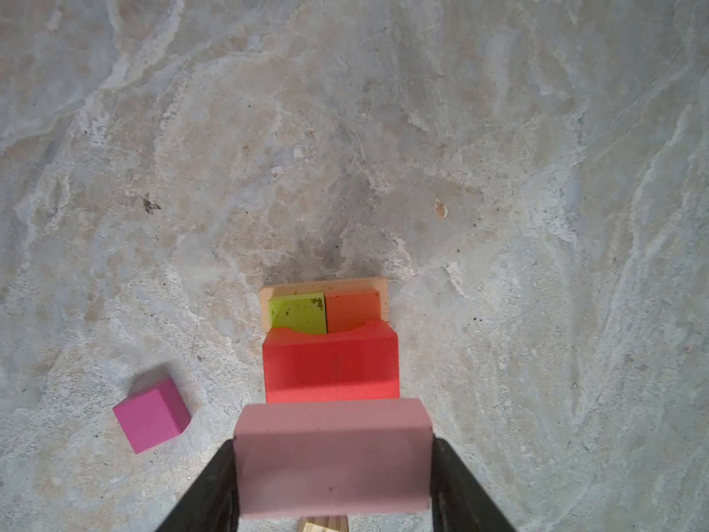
A string stretched from the orange block at (353, 310) to the pink block at (333, 479) would measure 8.2 cm.
The depth of the red arch at (330, 364) is 12.4 cm.
The lime green block at (298, 313) is more remote from the camera than the pink block at (333, 479) by 6.9 cm.
In this image, the depth of the orange block at (353, 310) is roughly 15.9 cm.
The scene depth at point (74, 423) is 17.0 cm.
The distance from the camera to point (565, 315) comes out to 20.9 cm.
Point (261, 290) sits 16.8 cm from the camera.
